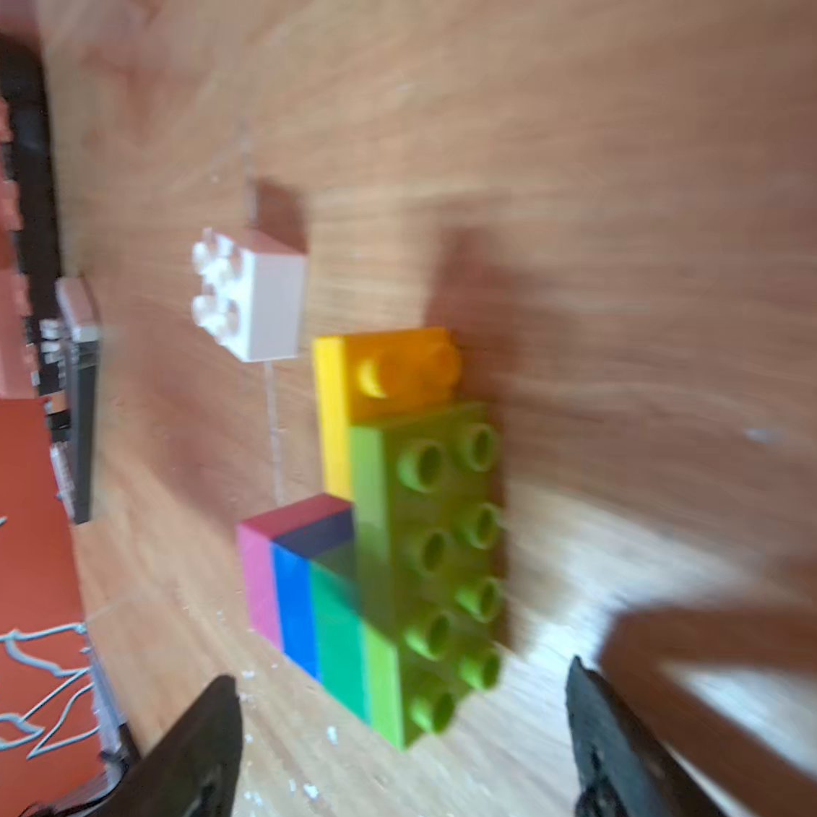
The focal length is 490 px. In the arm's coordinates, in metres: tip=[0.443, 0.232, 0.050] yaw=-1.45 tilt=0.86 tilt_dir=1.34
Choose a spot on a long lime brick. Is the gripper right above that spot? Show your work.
Long lime brick: at (423, 572)
Spot straight below the gripper: (438, 677)
Gap right in the picture ≈ -0.003 m
Gap up in the picture ≈ 0.022 m
Picture right, in the arm's axes = (cos(yaw), sin(yaw)) = (cos(-1.45), sin(-1.45)) = (0.121, -0.993)
Picture up, in the arm's axes = (-sin(yaw), cos(yaw)) = (0.993, 0.121)
Move = gap right × picture right + gap up × picture up = -0.003 × (0.121, -0.993) + 0.022 × (0.993, 0.121) = (0.021, 0.006) m
New position = tip + move = (0.443, 0.232) + (0.021, 0.006) = (0.464, 0.238) m
Distance to move = √(0.021² + 0.006²) = 0.022 m
Lined up (within 0.02 m)? 0.022 ≥ 0.02, so no
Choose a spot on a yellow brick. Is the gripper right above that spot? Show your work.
Yellow brick: at (379, 376)
Spot straight below the gripper: (438, 677)
Gap right in the picture ≈ -0.015 m
Gap up in the picture ≈ 0.057 m
Picture right, in the arm's axes = (cos(yaw), sin(yaw)) = (cos(-1.45), sin(-1.45)) = (0.121, -0.993)
Picture up, in the arm's axes = (-sin(yaw), cos(yaw)) = (0.993, 0.121)
Move = gap right × picture right + gap up × picture up = -0.015 × (0.121, -0.993) + 0.057 × (0.993, 0.121) = (0.055, 0.022) m
New position = tip + move = (0.443, 0.232) + (0.055, 0.022) = (0.498, 0.254) m
Distance to move = √(0.055² + 0.022²) = 0.059 m
Lined up (within 0.02 m)? 0.059 ≥ 0.02, so no
